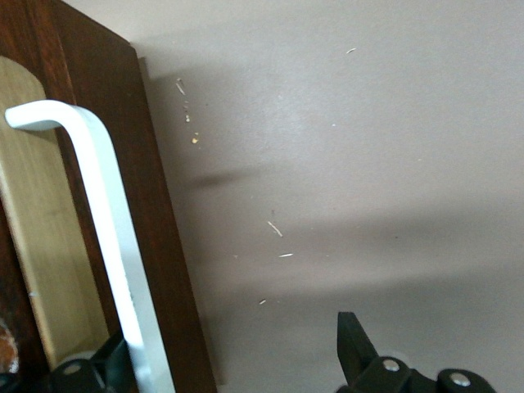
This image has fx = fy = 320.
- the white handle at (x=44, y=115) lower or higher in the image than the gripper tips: higher
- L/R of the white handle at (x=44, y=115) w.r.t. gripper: left
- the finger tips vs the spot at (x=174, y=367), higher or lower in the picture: higher
